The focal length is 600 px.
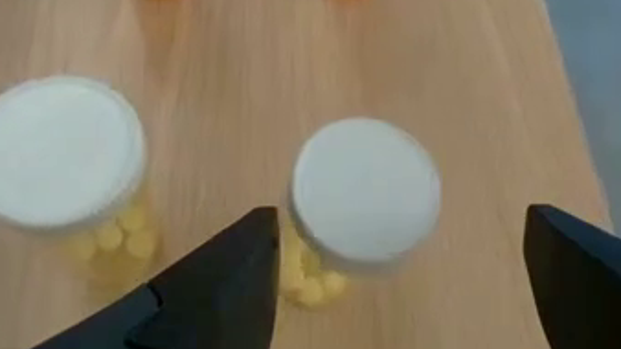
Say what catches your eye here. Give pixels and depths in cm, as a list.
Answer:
- shelf (215, 127): 17.2 cm
- yellow bottles (366, 210): 9.8 cm

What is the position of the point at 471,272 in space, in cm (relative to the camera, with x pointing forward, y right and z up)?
(16.8, 4.6, -2.8)

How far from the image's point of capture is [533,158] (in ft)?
0.596

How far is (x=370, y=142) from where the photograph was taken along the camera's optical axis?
10.3 centimetres

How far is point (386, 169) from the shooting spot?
0.102m

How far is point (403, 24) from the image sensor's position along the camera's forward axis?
0.193 metres

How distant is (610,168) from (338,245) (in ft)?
4.719

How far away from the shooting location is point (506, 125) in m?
0.184

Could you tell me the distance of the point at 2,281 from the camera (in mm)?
147

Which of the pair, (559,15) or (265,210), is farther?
(559,15)

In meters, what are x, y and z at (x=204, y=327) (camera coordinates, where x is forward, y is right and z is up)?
(0.069, -0.012, -0.017)

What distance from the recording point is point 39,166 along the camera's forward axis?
0.311ft

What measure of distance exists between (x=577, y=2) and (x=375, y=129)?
1649 mm

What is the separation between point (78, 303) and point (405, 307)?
8.2 centimetres

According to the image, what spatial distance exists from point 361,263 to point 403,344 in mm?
72

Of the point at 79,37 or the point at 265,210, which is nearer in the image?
the point at 265,210

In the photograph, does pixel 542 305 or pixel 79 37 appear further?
pixel 79 37

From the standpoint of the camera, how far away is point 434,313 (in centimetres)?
16.3
